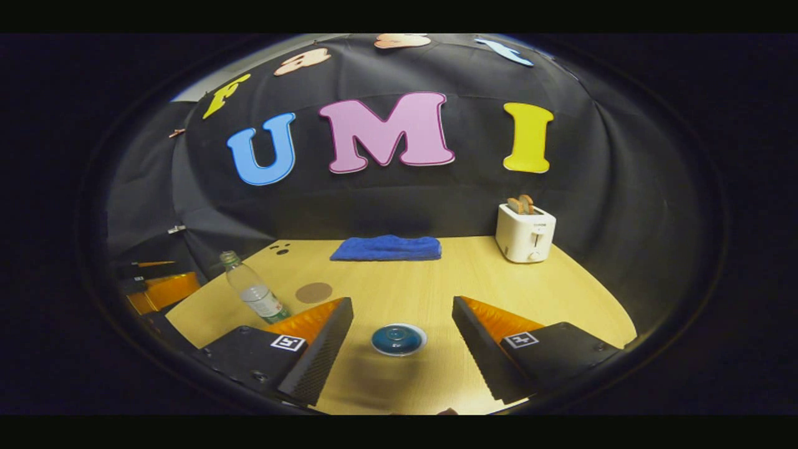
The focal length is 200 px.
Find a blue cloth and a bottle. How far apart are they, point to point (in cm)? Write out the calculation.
Blue cloth: at (386, 247), depth ≈ 66.3 cm
Bottle: at (256, 295), depth ≈ 25.0 cm
Offset across the image ≈ 20.1 cm
Depth offset = 66.3 - 25.0 = 41.3 cm
Distance = √(offset across the image² + depth offset²) = √(20.1² + 41.3²) = 45.9 cm
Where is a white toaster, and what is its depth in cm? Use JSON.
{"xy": [525, 231], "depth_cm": 46.2}
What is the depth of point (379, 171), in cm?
60.6
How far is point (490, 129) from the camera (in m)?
0.50
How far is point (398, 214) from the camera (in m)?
0.69
